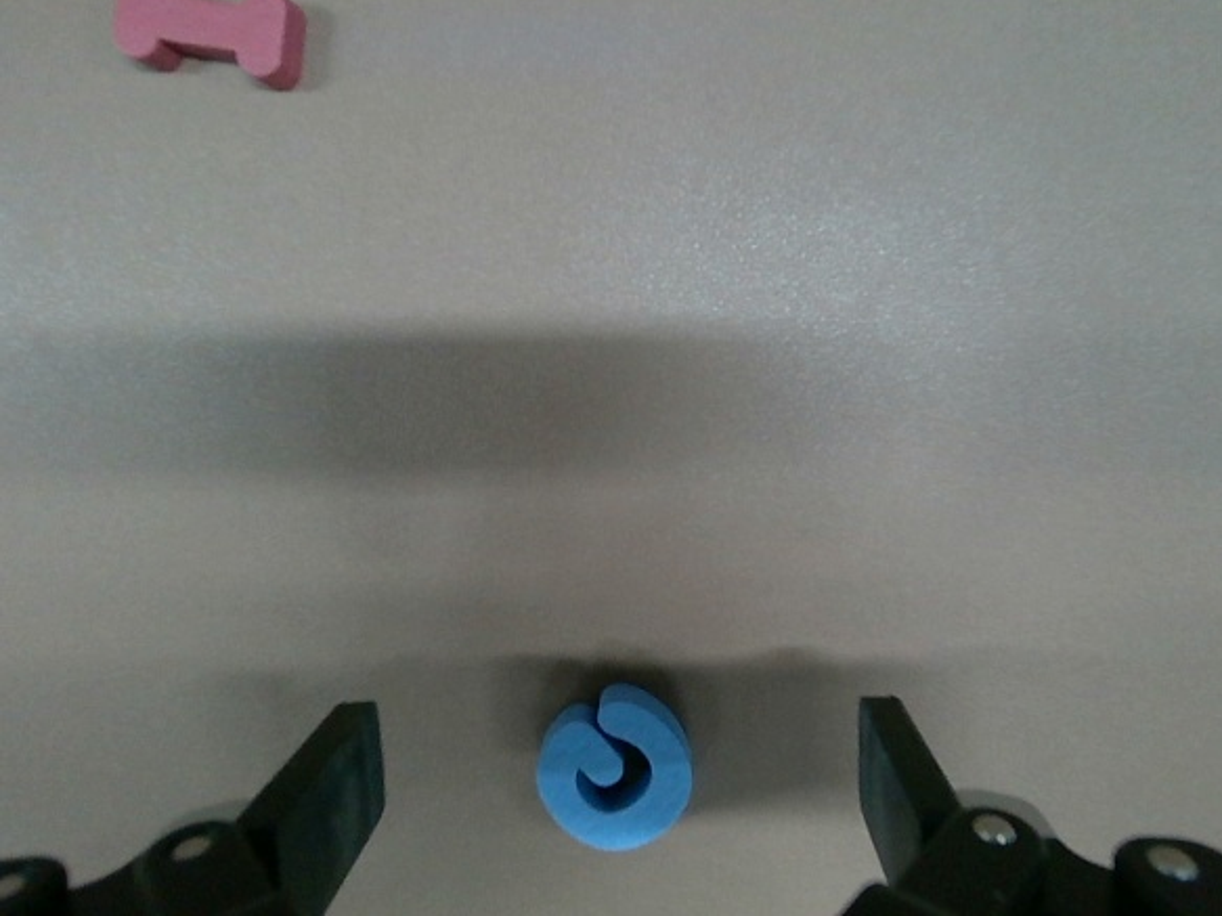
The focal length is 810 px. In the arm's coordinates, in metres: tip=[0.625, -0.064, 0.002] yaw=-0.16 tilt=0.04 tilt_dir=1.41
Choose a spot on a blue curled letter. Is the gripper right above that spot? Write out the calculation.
Blue curled letter: pixel (611, 766)
Spot straight below the gripper: (622, 708)
Offset right in the image ≈ -0.003 m
Offset up in the image ≈ -0.014 m
Image right, in the arm's axes = (cos(yaw), sin(yaw)) = (cos(-0.16), sin(-0.16)) = (0.987, -0.159)
Image up, in the arm's axes = (-sin(yaw), cos(yaw)) = (0.159, 0.987)
Move = offset right × image right + offset up × image up = -0.003 × (0.987, -0.159) + (-0.014) × (0.159, 0.987) = (-0.005, -0.013) m
Target = tip + move = (0.625, -0.064) + (-0.005, -0.013) = (0.620, -0.077) m
Distance to move = √((-0.005)² + (-0.013)²) = 0.014 m
Lined up (within 0.02 m)? 0.014 < 0.02, so yes
